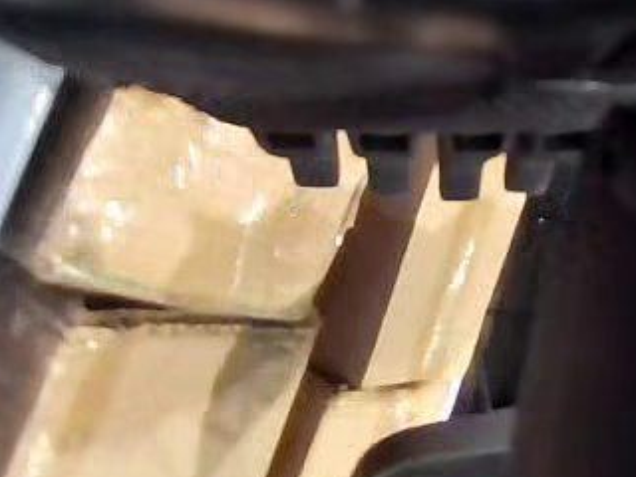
**Question:** Tell me the distance from the viewpoint to the spot at pixel (549, 370). (in m)
**Answer:** about 0.063 m

**Question:** Of the two, the spot at pixel (571, 354) and the spot at pixel (547, 152), which one is farther back?
**Answer:** the spot at pixel (547, 152)

**Question:** Next, the distance between the spot at pixel (585, 112) and the spot at pixel (559, 241). (in m)
**Answer:** about 0.015 m

**Question:** Find the depth of the spot at pixel (159, 6). (in m)
**Answer:** about 0.058 m

**Question:** what depth is the spot at pixel (529, 114) at
(in m)
**Answer:** about 0.069 m

